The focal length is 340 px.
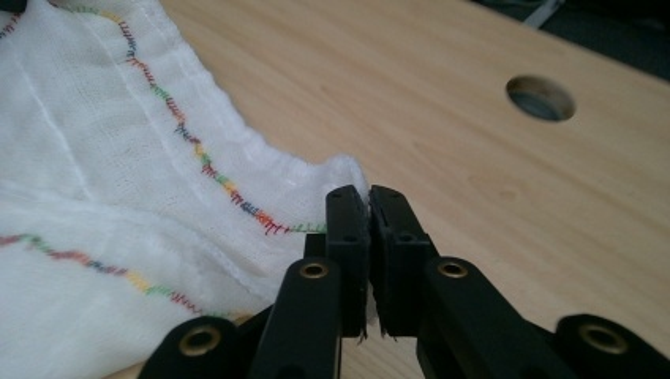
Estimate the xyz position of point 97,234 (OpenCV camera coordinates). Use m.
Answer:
(-0.111, 0.021, 0.159)

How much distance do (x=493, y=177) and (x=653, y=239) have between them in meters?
0.096

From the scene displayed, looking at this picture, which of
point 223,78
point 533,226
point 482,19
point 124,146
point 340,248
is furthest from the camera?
point 482,19

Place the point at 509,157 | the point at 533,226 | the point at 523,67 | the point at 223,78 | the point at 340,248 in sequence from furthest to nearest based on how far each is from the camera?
the point at 523,67
the point at 223,78
the point at 509,157
the point at 533,226
the point at 340,248

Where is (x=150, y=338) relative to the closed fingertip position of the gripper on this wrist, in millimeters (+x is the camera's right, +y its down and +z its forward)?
(-74, 47, 9)

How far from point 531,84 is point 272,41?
21.9 centimetres

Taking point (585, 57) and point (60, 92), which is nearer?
point (60, 92)

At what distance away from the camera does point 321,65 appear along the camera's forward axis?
0.905ft

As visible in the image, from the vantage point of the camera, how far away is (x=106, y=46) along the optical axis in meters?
0.201

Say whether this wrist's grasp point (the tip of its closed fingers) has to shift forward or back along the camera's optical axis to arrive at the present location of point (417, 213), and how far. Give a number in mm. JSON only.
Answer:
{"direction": "forward", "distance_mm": 90}

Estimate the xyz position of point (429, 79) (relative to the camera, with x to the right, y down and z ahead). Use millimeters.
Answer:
(76, -88, 275)

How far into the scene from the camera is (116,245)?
0.153 meters

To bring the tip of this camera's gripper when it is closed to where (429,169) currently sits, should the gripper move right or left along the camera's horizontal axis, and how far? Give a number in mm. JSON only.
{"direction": "right", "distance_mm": 52}

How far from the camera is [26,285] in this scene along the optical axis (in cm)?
14.3

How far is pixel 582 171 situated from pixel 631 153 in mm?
48

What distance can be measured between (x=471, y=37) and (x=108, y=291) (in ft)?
1.099

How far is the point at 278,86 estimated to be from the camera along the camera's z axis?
25.7cm

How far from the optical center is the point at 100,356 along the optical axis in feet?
0.394

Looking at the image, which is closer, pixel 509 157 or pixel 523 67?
pixel 509 157

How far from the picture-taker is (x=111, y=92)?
193mm

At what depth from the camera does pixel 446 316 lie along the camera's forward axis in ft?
0.196

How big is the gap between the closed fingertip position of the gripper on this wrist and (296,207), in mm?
46

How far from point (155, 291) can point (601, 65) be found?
1.255 ft

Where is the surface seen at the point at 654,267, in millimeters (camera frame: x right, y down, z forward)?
(181, 44, 193)

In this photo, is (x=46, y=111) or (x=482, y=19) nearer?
(x=46, y=111)

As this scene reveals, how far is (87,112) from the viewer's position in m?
0.186

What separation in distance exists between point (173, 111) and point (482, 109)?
0.704ft
